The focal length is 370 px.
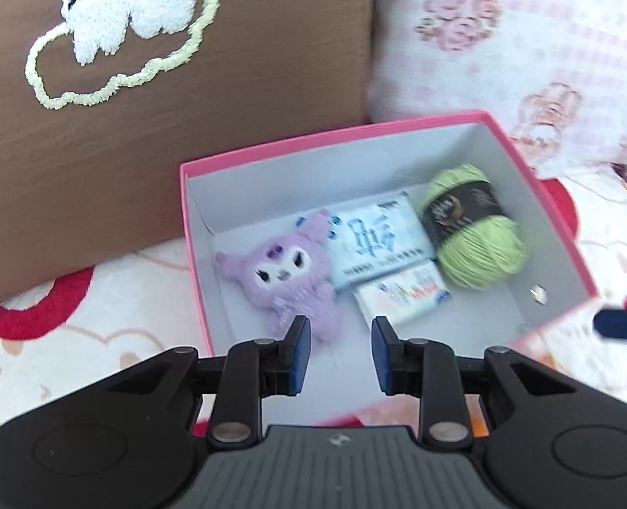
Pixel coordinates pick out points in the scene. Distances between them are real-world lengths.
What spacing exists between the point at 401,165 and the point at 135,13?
0.888 ft

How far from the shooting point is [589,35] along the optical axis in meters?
0.25

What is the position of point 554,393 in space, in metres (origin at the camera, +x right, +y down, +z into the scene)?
(0.057, 0.034, 0.070)

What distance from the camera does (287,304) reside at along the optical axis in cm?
29.9

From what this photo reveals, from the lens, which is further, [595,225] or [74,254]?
[595,225]

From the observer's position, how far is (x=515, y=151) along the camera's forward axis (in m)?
0.29

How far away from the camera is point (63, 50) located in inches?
7.24

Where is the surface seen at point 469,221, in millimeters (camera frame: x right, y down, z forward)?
(135, -28, 300)

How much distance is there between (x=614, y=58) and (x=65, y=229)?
23.69 inches

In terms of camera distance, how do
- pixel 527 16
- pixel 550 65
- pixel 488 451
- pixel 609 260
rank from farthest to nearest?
pixel 609 260 → pixel 550 65 → pixel 527 16 → pixel 488 451

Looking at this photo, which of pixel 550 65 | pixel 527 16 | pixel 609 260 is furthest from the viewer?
pixel 609 260

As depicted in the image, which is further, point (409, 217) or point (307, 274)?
point (409, 217)

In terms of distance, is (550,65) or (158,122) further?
(550,65)

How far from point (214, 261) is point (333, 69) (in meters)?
0.20

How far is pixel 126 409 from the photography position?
0.06m

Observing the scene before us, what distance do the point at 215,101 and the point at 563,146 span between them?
408mm

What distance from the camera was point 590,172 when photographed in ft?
1.39

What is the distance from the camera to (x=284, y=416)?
28.8 cm

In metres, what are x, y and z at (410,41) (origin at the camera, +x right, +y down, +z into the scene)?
(0.081, -0.182, 0.271)

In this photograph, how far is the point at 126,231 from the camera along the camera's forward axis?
307mm

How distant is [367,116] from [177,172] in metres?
0.18

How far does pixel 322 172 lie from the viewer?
1.054ft

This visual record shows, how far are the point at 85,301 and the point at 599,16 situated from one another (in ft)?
1.98
